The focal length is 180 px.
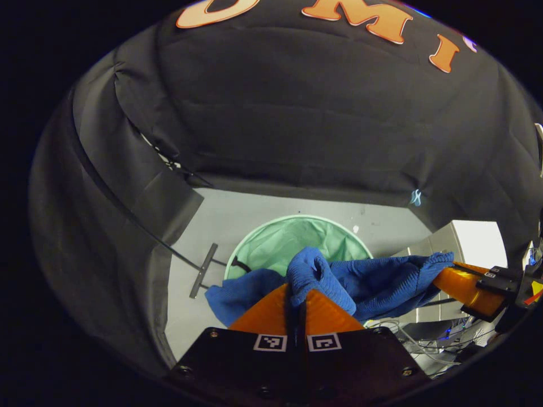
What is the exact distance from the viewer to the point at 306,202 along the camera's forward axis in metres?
1.05

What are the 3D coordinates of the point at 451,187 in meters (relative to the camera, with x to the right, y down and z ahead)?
(1.191, -0.137, 0.754)

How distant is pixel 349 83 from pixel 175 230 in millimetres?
1099

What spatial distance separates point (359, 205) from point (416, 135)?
63.6 centimetres

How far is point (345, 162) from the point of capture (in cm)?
78.9

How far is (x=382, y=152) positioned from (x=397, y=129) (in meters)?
0.16

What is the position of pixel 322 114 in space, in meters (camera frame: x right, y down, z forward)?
(0.182, -0.387, 0.590)

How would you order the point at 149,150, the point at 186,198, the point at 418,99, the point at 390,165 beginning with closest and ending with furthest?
the point at 418,99 < the point at 149,150 < the point at 390,165 < the point at 186,198

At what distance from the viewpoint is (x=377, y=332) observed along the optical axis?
0.06 meters

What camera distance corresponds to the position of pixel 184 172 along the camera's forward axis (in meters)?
0.85

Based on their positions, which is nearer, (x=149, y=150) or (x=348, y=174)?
(x=149, y=150)

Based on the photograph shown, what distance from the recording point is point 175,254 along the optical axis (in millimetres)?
529

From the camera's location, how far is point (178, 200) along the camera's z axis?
87.8cm

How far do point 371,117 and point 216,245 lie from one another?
96.6 cm

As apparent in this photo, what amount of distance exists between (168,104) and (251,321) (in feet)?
2.62

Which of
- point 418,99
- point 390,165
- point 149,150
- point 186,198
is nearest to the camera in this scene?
point 418,99

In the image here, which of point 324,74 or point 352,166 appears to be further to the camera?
point 352,166

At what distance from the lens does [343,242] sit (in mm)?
494

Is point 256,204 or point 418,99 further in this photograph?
point 256,204

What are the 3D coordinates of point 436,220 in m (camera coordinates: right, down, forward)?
(1.309, 0.148, 0.994)

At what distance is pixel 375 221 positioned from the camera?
1.00 meters

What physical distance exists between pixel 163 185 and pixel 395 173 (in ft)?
3.94

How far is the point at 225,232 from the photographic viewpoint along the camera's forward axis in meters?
0.92
